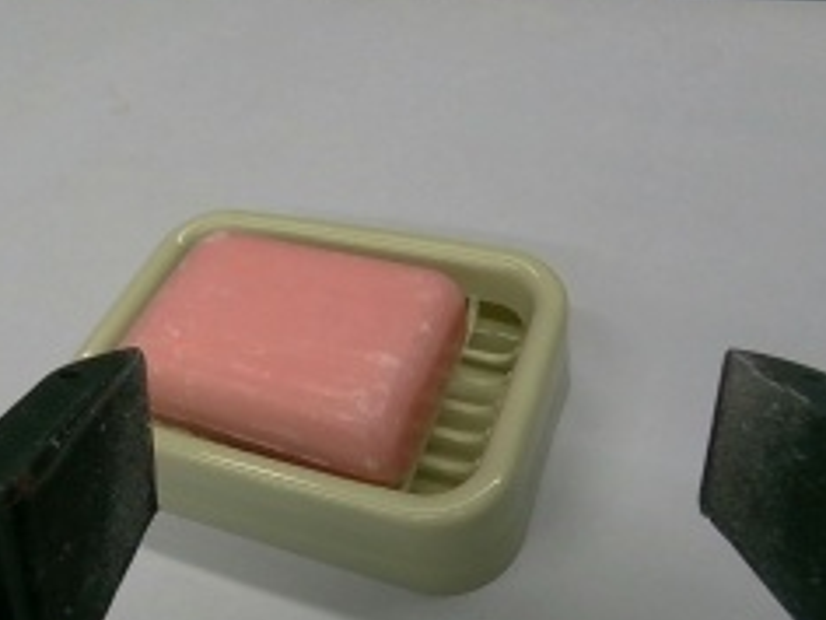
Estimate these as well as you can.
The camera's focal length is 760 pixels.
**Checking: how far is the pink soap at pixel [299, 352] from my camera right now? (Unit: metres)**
0.178 m.

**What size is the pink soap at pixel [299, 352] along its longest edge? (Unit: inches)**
3.1 in.

